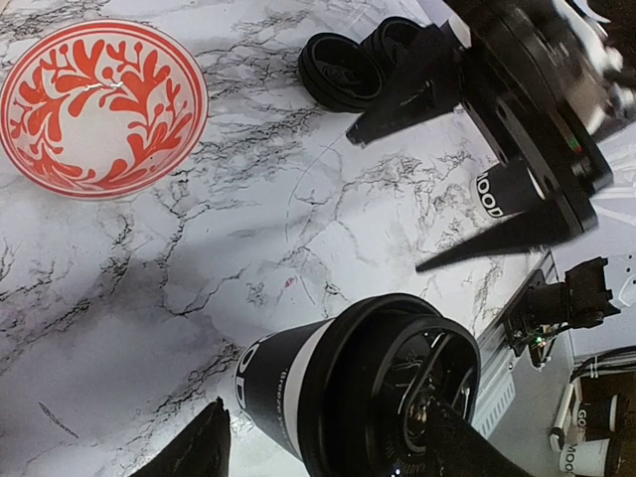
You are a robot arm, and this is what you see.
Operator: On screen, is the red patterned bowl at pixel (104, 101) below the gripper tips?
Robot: no
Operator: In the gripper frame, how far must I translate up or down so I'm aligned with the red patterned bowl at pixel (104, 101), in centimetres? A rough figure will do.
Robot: up: 10
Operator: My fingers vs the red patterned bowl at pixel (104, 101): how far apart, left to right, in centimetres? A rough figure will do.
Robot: left: 14
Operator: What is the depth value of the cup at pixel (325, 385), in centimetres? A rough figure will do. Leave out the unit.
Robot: 10
